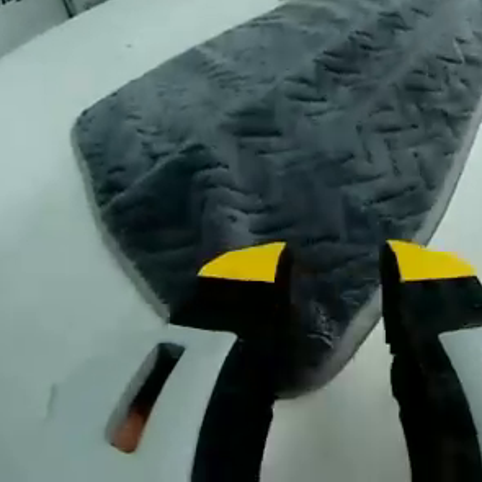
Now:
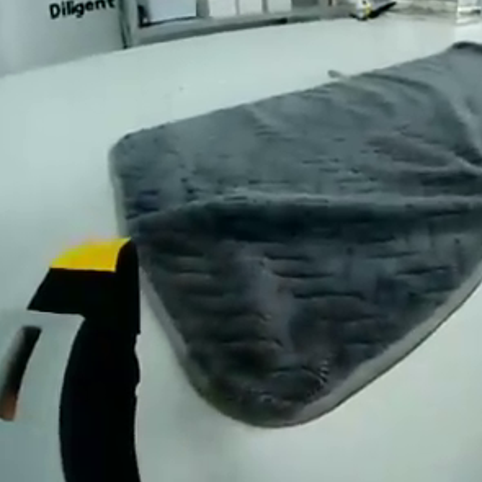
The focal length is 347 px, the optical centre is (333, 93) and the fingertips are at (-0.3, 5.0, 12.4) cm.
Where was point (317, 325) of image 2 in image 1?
[305, 280]
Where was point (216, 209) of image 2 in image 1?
[178, 169]
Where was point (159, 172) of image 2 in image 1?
[120, 143]
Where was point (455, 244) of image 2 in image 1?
[414, 158]
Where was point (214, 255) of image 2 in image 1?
[187, 222]
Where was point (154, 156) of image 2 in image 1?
[113, 125]
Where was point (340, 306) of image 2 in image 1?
[322, 253]
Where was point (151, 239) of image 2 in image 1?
[126, 221]
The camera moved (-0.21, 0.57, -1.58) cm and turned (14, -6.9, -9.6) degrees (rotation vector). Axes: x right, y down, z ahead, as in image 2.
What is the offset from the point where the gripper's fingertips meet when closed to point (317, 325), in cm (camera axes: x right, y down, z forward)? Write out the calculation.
Same point in image 1: (305, 280)
Lens distortion: too large to triangulate
Estimated depth ~ 13.0 cm
Right of the camera ~ -0.7 cm
Down from the camera ~ 10.4 cm
From the fingertips = (right, down, depth) - fingertips = (-0.7, 10.4, 13.0) - (-0.3, 5.0, 12.4) = (-0.4, 5.4, 0.6) cm
Is that point where the fingertips would close? no
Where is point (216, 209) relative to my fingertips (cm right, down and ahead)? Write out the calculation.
Same point in image 1: (178, 169)
Lens distortion: too large to triangulate
Estimated depth ~ 20.3 cm
Right of the camera ~ -7.4 cm
Down from the camera ~ 7.4 cm
From the fingertips = (right, down, depth) - fingertips = (-7.4, 7.4, 20.3) - (-0.3, 5.0, 12.4) = (-7.1, 2.4, 7.9) cm
Is that point where the fingertips would close? no
